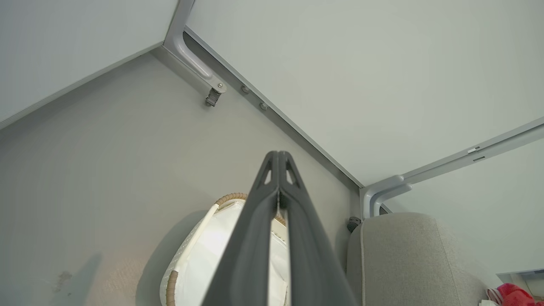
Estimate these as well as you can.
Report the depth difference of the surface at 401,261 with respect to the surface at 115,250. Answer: 160 millimetres
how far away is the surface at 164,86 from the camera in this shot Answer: 593 millimetres
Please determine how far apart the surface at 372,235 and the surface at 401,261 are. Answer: 114 millimetres
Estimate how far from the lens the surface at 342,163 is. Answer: 857 millimetres
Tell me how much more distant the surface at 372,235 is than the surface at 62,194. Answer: 284 millimetres
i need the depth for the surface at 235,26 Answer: 608 millimetres
